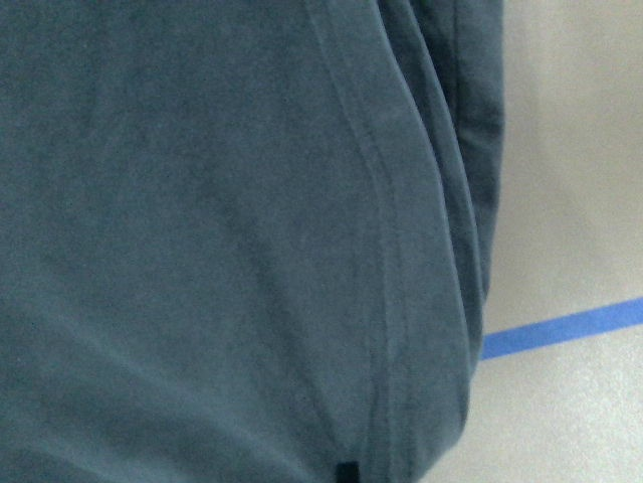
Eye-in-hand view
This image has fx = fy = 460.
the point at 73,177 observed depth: 0.18 metres
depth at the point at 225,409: 0.16 metres
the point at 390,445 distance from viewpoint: 0.14 metres
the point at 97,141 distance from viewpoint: 0.17 metres
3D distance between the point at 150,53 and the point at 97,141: 0.04 metres
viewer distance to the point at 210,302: 0.17 metres
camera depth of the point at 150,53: 0.16 metres
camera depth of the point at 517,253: 0.17 metres
